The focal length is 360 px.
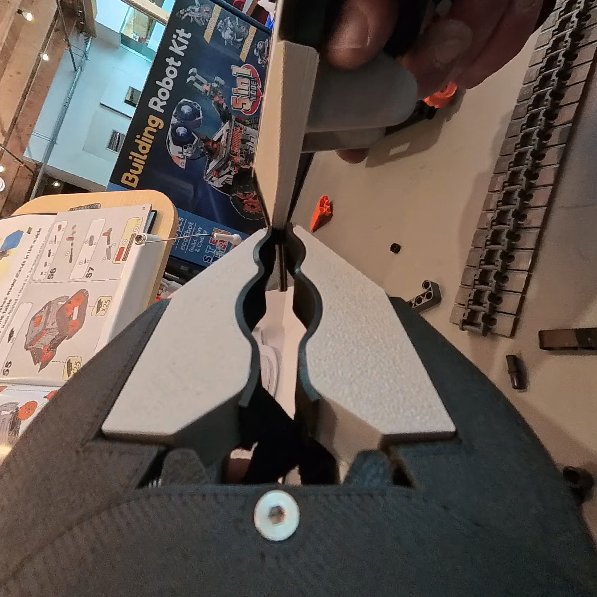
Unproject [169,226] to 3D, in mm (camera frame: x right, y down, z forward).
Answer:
(-132, -77, 351)

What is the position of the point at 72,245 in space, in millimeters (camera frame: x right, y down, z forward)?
(-238, -59, 359)

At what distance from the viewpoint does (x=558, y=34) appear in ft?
0.680

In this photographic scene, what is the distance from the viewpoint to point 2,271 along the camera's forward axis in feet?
1.211

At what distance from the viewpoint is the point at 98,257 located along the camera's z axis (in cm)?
34.2

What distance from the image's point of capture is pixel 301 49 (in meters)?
0.112

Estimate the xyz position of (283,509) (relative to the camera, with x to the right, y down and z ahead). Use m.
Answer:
(-0.002, 0.029, 0.054)

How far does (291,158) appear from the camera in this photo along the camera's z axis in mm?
128

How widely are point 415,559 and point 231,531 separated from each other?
0.024 metres

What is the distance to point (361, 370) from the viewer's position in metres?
0.078

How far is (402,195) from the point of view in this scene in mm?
301

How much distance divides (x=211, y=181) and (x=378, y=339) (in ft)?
1.350

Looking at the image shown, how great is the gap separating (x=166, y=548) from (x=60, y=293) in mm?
360

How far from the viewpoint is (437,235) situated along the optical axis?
25.6 centimetres

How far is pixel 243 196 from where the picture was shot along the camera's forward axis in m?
0.457
